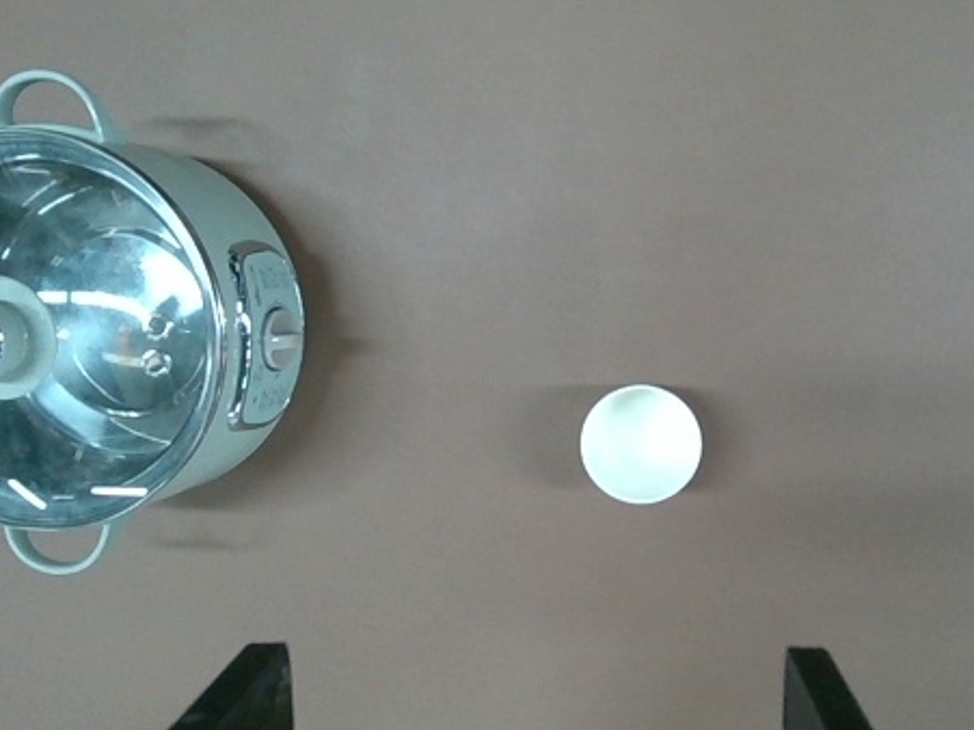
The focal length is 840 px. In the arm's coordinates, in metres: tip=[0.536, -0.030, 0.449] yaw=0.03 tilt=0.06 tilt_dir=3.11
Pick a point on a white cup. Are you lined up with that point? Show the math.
White cup: pixel (642, 441)
Spot straight below the gripper: (609, 423)
Error right in the picture: about 0.021 m
Error up in the picture: about -0.012 m
Picture right, in the arm's axes = (cos(yaw), sin(yaw)) = (cos(0.03), sin(0.03)) = (1.000, 0.030)
Picture up, in the arm's axes = (-sin(yaw), cos(yaw)) = (-0.030, 1.000)
Move = error right * picture right + error up * picture up = 0.021 * (1.000, 0.030) + (-0.012) * (-0.030, 1.000) = (0.021, -0.011) m
New position = tip + move = (0.536, -0.030) + (0.021, -0.011) = (0.557, -0.041) m
Distance to move = sqrt(0.021^2 + (-0.011)^2) = 0.024 m
Lined up (within 0.02 m)? 0.024 >= 0.02, so no
